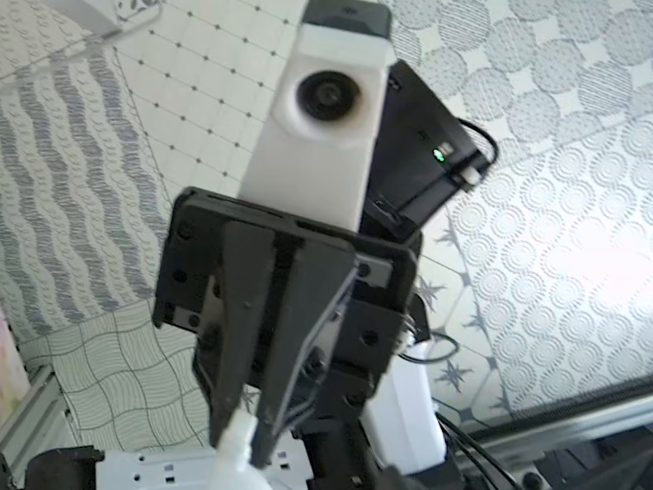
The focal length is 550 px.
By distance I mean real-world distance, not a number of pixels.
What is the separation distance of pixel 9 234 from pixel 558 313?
76.3 cm

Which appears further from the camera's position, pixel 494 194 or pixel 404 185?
pixel 494 194

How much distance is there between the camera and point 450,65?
77.6cm

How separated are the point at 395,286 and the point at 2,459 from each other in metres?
0.539

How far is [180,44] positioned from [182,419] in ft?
1.668

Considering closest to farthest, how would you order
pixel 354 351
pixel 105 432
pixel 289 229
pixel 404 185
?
pixel 289 229
pixel 354 351
pixel 404 185
pixel 105 432

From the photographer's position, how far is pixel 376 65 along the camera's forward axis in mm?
191

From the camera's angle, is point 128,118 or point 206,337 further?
point 128,118

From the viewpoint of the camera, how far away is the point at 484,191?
2.679ft

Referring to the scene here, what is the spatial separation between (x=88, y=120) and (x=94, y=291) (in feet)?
0.773

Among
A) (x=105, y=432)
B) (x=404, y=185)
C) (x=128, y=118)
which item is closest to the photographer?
(x=404, y=185)

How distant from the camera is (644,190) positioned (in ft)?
2.784

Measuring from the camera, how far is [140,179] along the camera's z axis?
0.741m

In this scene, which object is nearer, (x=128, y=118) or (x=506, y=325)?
(x=128, y=118)

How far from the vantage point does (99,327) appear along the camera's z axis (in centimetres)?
77.4

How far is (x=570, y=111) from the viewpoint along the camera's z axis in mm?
811

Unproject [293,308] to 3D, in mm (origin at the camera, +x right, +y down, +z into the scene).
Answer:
(-13, 20, 194)

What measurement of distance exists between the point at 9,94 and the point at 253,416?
721 mm

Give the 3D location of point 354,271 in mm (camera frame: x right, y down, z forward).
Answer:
(7, 9, 216)

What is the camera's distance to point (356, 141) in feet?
0.692

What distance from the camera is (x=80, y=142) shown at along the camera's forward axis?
718 millimetres

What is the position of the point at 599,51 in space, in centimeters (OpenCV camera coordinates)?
(31.3, -22.5, 80.0)

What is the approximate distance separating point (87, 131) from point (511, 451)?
2.319 ft
